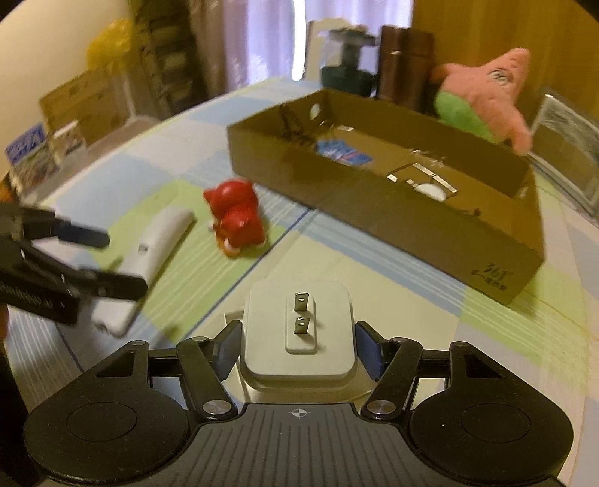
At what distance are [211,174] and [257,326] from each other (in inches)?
10.25

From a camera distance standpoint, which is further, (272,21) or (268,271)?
(272,21)

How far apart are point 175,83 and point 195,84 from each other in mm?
193

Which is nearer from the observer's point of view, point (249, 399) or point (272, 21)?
point (249, 399)

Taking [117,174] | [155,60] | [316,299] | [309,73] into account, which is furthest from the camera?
[155,60]

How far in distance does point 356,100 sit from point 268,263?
0.305m

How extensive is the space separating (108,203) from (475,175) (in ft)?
1.637

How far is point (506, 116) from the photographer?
1.097ft

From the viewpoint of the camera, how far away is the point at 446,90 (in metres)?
0.397

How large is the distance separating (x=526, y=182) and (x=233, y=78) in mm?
1990

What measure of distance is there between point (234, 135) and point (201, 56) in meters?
2.122

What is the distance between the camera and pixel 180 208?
0.262 metres

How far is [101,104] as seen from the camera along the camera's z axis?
1.005m

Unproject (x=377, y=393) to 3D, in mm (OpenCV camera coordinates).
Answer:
(20, 34, 63)

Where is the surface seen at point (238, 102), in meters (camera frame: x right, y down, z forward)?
(-0.126, -0.324, 0.510)

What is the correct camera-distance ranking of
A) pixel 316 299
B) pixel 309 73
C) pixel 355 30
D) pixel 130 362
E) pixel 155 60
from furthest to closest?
pixel 155 60 → pixel 309 73 → pixel 355 30 → pixel 316 299 → pixel 130 362

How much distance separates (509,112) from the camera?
1.085 ft

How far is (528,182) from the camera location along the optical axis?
10.17 inches

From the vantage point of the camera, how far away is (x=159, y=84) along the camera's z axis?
1591 mm

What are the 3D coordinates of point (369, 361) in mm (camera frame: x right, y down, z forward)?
(28, 41, 104)

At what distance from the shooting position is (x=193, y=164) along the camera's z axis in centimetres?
34.4

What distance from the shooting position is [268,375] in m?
0.107

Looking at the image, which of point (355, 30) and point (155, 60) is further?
point (155, 60)
